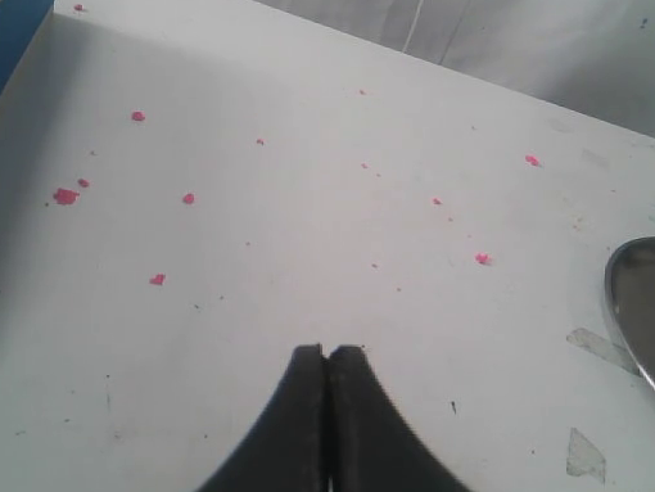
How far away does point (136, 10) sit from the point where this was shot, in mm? It's about 562 millimeters away.
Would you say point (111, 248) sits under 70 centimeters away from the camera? Yes.
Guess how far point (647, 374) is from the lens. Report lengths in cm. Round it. Point (647, 374) sits about 38 centimeters away.
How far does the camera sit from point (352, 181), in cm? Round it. Roughly 46 centimeters from the viewpoint.
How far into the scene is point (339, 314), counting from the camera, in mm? Its depth is about 351 millimeters.
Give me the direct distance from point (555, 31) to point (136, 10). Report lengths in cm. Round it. I'd say 47 centimeters.
